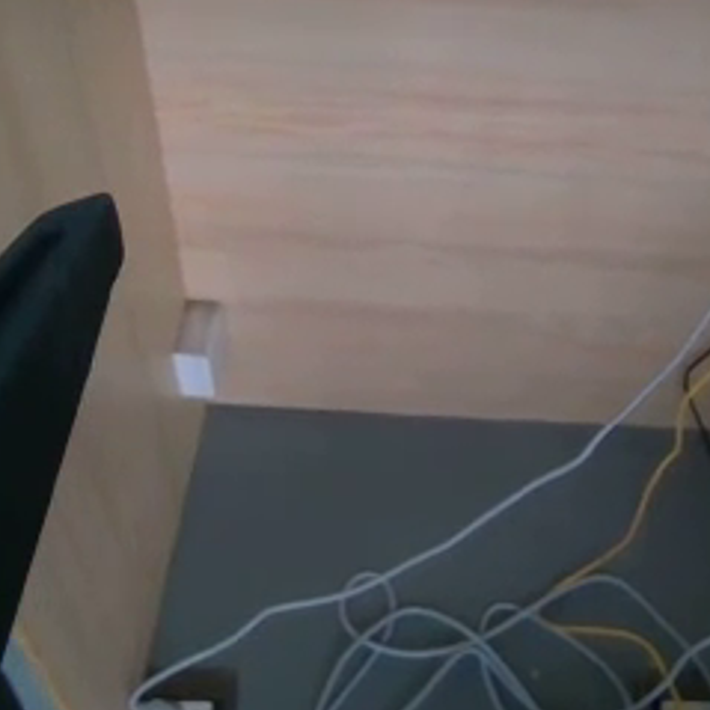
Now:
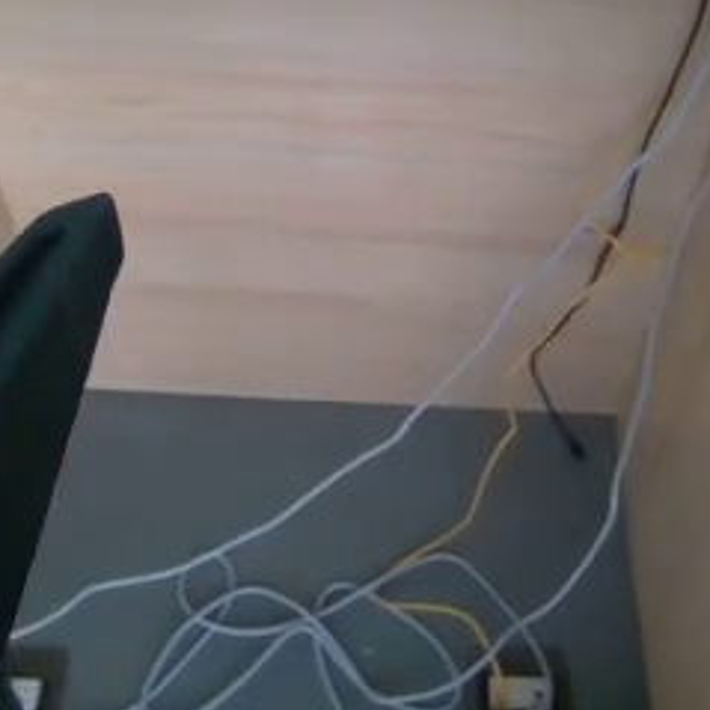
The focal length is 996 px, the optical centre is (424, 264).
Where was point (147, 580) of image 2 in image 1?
[307, 602]
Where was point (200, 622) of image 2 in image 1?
[366, 643]
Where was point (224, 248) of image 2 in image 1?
[389, 267]
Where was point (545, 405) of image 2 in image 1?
[696, 422]
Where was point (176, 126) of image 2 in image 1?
[362, 146]
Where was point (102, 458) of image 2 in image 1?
[250, 478]
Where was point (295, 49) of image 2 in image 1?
[496, 69]
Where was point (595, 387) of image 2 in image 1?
out of view
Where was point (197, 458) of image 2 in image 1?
[345, 478]
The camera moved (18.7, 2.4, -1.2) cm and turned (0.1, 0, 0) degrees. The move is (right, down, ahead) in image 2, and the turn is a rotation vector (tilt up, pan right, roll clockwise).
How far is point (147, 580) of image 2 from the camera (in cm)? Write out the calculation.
Same point in image 1: (307, 602)
Lens distortion: small
With the camera's turn undone = (307, 602) rotated by (-0.1, 0, 0) degrees = (307, 604)
Disparity in x = 307 - 147 = 160 px
Pixels from centre = 307 - 424 = -117 px
Depth = (focal length * move right - pixels from centre * move ahead) / disparity = (996 * 18.7 - (-117) * (-1.2)) / 160 = (18625.2 - 140.4) / 160 = 18484.8 / 160 = 115.5 cm
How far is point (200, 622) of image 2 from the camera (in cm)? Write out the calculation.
Same point in image 1: (366, 643)
Lens distortion: small
With the camera's turn undone = (366, 643) rotated by (-0.1, 0, 0) degrees = (366, 645)
Disparity in x = 366 - 200 = 166 px
Pixels from centre = 366 - 424 = -58 px
Depth = (focal length * move right - pixels from centre * move ahead) / disparity = (996 * 18.7 - (-58) * (-1.2)) / 166 = (18625.2 - 69.6) / 166 = 18555.6 / 166 = 111.8 cm
